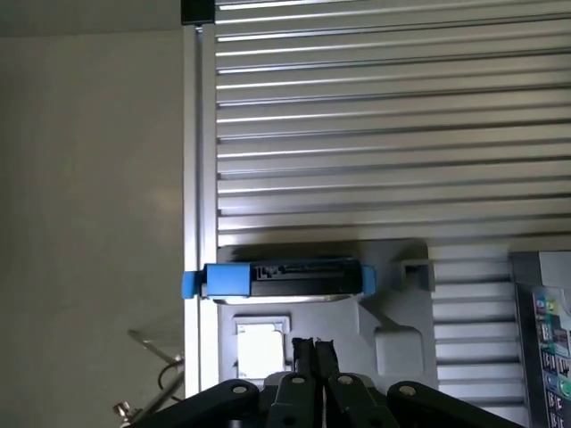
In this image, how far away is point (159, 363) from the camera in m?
1.195

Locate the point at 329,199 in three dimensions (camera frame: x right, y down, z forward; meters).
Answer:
(0.047, -0.020, 0.373)

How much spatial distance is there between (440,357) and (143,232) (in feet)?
3.702

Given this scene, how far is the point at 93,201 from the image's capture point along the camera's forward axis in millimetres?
1284

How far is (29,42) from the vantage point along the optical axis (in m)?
1.379

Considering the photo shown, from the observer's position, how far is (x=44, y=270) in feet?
4.149

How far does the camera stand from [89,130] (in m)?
1.319

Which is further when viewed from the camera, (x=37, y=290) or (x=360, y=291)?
(x=37, y=290)

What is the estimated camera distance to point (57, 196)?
129.6 centimetres

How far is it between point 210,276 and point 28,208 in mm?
1419

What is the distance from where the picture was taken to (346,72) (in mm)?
387

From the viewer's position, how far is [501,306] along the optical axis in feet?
1.147

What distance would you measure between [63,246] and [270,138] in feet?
3.947

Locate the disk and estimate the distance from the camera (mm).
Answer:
(280, 277), 213 mm

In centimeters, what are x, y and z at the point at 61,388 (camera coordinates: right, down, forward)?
(-78.3, 59.6, 121.5)

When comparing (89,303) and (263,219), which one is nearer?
(263,219)

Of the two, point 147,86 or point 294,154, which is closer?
point 294,154

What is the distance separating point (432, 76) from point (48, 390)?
4.931 feet
